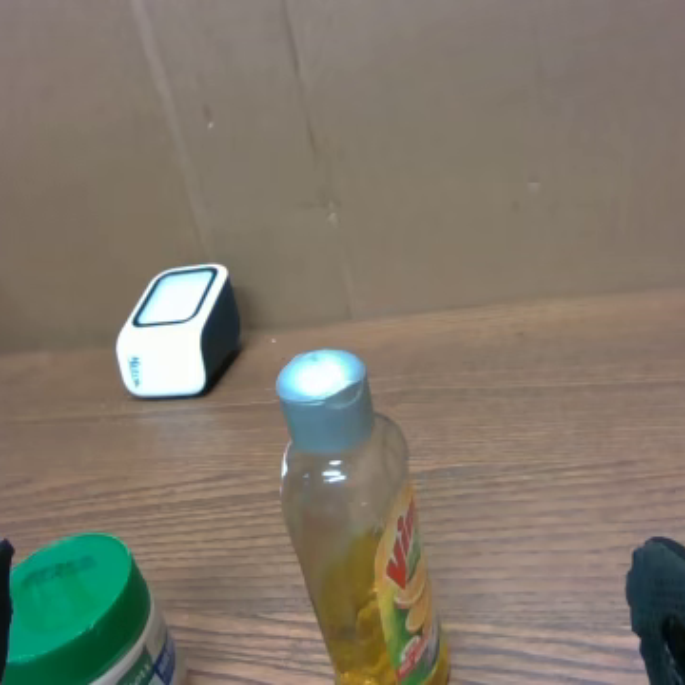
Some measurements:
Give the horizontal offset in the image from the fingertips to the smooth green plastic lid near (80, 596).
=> 0.105 meters to the left.
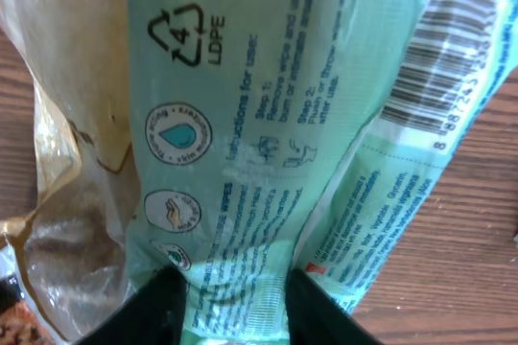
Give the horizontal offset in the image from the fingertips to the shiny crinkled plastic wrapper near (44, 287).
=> 0.072 meters to the left.
